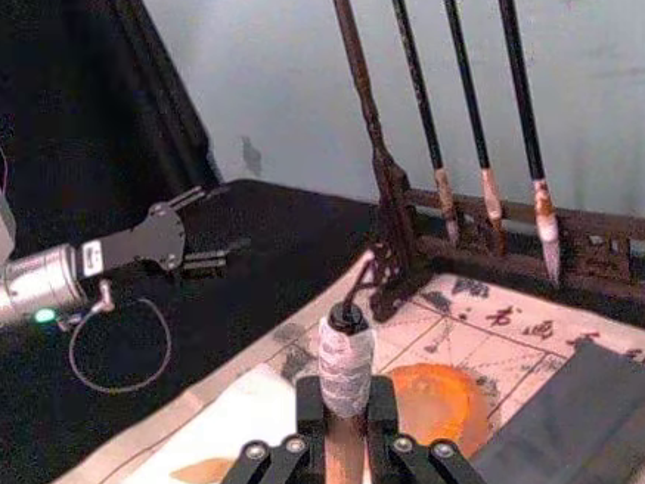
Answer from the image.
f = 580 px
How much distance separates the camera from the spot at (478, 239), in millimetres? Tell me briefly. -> The spot at (478, 239) appears at a camera distance of 463 millimetres.
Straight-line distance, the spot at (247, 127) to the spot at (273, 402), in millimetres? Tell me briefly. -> Going straight from the spot at (247, 127) to the spot at (273, 402) covers 570 millimetres.
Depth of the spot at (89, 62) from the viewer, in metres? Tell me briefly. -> From the lens, the spot at (89, 62) is about 0.98 metres away.
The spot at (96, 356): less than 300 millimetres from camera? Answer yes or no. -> No
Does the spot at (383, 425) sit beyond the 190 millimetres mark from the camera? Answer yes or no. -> No
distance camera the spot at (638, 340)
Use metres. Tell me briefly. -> Relative to the camera, the spot at (638, 340) sits at a depth of 0.41 metres.
